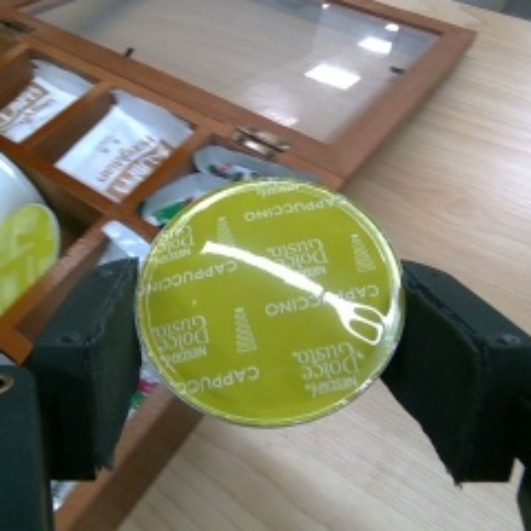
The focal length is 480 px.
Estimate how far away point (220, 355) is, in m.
0.084
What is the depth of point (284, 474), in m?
0.187
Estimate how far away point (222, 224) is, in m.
0.089
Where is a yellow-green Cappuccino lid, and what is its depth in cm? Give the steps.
Pixel: (271, 304)
Edges: (138, 303), (403, 303)
Size in the image = 403 − 138 = 265 px
Real size ≈ 4.7 cm
Distance = focal length × real size / size in the image = 480 × 4.7 / 265 = 8.5 cm
